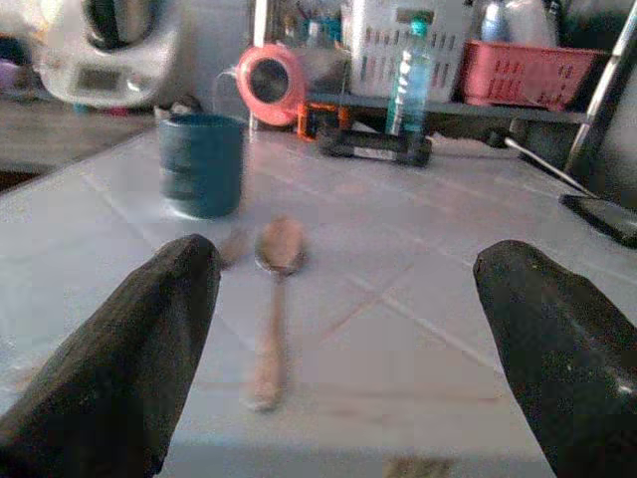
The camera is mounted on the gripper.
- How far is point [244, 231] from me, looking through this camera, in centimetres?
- 34.3 centimetres
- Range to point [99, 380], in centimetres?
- 5.6 centimetres
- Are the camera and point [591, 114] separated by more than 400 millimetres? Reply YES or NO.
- YES
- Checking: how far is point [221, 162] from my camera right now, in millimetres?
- 343 millimetres
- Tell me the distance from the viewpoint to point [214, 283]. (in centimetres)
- 9.9 centimetres
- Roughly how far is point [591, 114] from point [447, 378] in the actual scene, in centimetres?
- 76.6 centimetres
